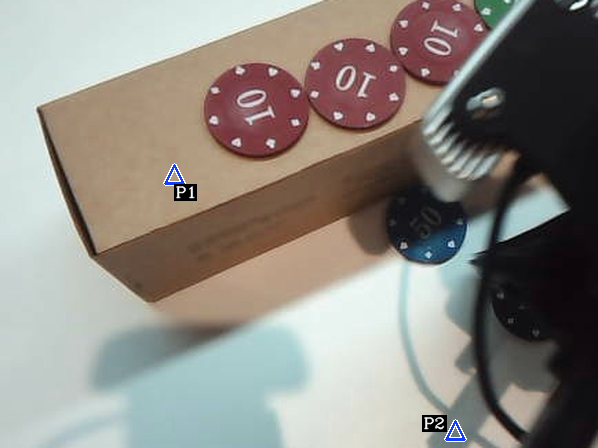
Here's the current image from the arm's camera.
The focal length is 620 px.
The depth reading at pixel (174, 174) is 9 inches.
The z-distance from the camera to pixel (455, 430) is 10 inches.
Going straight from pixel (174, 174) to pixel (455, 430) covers 6 inches.
